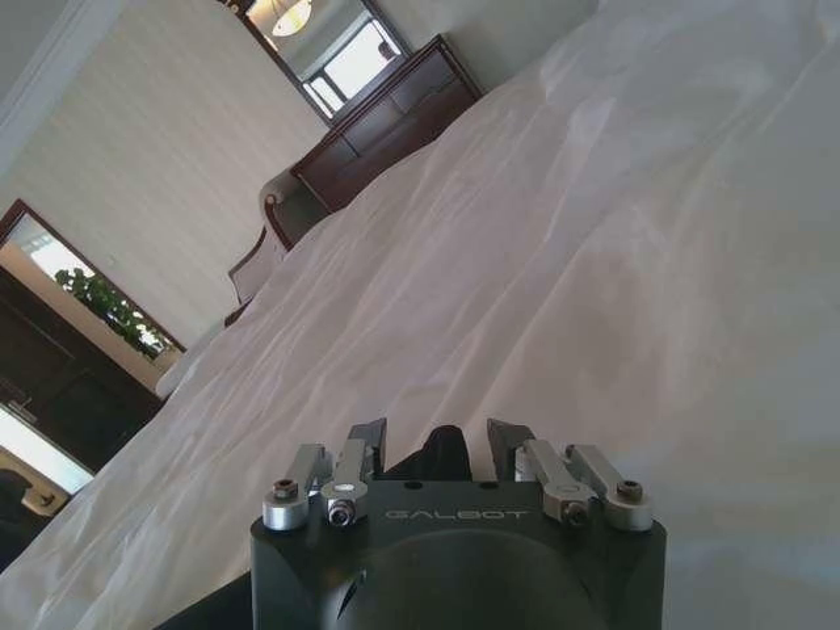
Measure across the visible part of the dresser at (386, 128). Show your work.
True size: about 113.4 cm
Opposite edges: (314, 194), (458, 63)
Size in the image = sqrt((458 - 314)^2 + (194 - 63)^2) = 195 px
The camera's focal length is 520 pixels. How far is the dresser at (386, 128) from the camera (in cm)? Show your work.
Depth = focal length * true size / size in the image = 520 * 113.4 / 195 = 302.4 cm
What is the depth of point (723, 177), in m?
0.264
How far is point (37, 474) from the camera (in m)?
4.321
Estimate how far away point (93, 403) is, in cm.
452.9
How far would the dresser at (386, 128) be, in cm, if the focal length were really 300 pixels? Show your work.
Depth = focal length * true size / size in the image = 300 * 113.4 / 195 = 174.5 cm
